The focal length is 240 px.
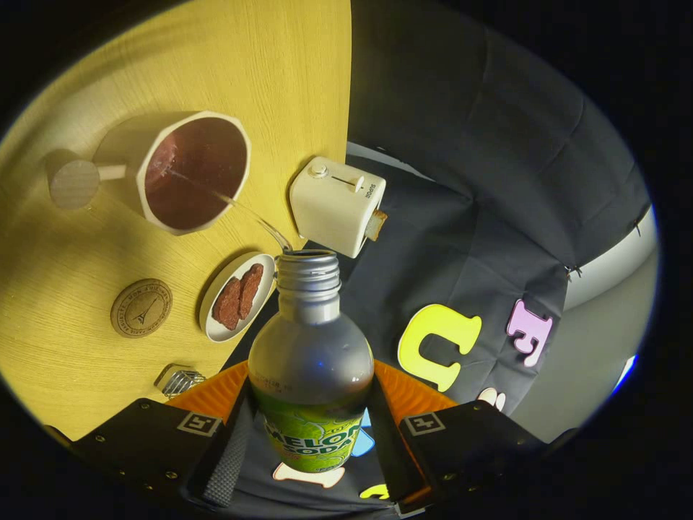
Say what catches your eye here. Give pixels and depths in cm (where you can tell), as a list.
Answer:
- yellow wooden table (63, 302)
- round cork coaster (141, 308): 19.4 cm
- white toaster (338, 204): 40.7 cm
- clear bottle (310, 353)
- white angular cup (194, 172): 13.8 cm
- small white dish (237, 296): 38.7 cm

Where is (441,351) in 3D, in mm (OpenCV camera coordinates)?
(342, 356, 725)

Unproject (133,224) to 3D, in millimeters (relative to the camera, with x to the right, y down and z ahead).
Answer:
(-198, -42, 155)

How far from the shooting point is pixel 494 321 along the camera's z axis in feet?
2.605

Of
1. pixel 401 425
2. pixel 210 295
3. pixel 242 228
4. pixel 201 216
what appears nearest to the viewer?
pixel 401 425

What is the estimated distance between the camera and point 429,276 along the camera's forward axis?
808 mm

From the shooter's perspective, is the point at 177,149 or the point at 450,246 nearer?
the point at 177,149

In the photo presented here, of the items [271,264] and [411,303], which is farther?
[411,303]

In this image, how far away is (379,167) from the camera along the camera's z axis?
3.129ft

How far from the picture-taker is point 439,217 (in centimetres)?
90.1

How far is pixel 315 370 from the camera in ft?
0.291

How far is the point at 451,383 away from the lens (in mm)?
687

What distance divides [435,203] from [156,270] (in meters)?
0.972

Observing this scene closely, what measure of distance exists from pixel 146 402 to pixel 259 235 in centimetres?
37.9

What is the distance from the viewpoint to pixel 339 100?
0.390 m

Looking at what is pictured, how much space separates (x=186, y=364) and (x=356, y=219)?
0.454 meters

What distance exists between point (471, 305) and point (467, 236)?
1.051 feet

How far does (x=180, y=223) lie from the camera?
0.111m
